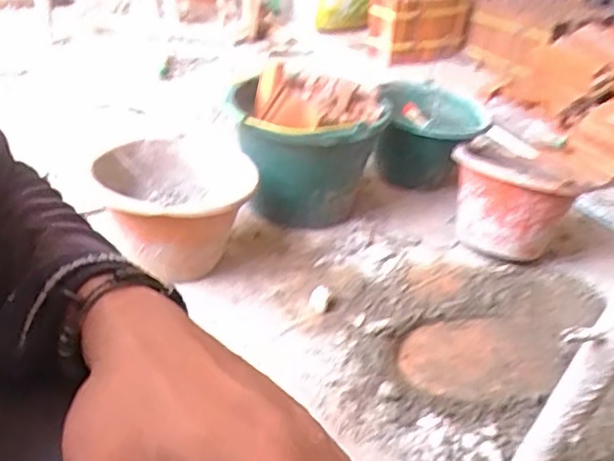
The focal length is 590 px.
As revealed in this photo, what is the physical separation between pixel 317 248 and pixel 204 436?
89.7cm

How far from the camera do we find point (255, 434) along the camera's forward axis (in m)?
0.204

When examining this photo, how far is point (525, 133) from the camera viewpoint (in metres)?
1.508

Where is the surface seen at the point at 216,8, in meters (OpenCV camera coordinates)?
(-0.322, -0.787, 2.096)

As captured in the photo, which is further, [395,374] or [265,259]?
[265,259]

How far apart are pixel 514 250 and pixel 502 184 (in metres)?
0.131

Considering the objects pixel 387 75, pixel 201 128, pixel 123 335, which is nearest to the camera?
pixel 123 335

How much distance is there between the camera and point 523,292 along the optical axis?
1043 millimetres

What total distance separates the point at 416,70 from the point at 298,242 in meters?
1.288

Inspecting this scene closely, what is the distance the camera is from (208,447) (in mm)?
197

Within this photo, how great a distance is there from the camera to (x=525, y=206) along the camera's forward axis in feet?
3.289

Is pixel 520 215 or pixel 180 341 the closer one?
pixel 180 341

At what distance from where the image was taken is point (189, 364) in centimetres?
22.1

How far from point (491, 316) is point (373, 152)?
496mm

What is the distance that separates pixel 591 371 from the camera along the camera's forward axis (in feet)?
1.950

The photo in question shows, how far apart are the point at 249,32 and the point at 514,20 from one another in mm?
943

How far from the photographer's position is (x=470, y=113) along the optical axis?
51.47 inches

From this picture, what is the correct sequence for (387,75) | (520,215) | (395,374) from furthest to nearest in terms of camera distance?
(387,75), (520,215), (395,374)

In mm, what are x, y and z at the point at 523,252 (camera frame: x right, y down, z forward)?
(384, 39, 1050)

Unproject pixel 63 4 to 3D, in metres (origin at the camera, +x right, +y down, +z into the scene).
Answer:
(-0.881, -0.818, 2.140)

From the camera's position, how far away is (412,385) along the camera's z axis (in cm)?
82.5

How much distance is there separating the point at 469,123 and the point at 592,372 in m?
0.838

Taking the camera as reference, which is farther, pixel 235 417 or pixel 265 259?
pixel 265 259
